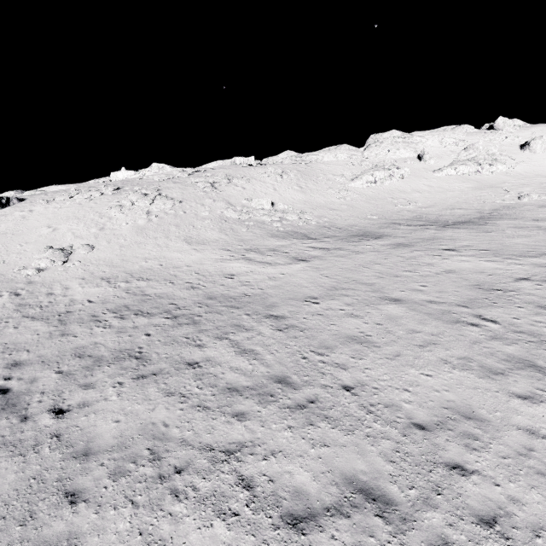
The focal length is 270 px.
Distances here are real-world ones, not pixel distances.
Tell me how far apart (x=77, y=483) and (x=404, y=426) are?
8.67 m

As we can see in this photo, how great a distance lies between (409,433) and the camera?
7672 millimetres

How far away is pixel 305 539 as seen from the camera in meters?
5.54

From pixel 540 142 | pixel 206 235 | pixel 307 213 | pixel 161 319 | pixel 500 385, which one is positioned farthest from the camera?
pixel 540 142

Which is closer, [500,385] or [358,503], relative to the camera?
[358,503]

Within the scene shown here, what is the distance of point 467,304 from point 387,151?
173 ft

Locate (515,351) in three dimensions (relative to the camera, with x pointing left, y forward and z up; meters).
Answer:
(-9.54, 10.73, -3.07)

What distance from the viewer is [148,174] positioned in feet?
160

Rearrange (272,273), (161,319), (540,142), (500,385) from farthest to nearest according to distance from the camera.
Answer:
(540,142) → (272,273) → (161,319) → (500,385)

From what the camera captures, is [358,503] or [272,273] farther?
[272,273]

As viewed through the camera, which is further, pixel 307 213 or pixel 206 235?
pixel 307 213

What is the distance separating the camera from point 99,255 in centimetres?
2341

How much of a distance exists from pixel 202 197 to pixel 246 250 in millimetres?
14482

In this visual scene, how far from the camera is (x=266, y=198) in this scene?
112 feet

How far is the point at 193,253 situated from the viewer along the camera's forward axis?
23.6 m

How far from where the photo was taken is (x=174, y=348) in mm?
11570

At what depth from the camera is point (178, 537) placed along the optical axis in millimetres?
5582

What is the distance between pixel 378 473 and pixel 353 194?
39.3 metres

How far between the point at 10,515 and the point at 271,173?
44.8m

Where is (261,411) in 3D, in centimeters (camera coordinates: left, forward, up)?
(35, 839, -426)

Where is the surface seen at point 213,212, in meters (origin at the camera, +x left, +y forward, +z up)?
(6.85, 31.55, 7.05)

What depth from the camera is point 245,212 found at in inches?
1230

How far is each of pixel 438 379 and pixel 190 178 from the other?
39931mm
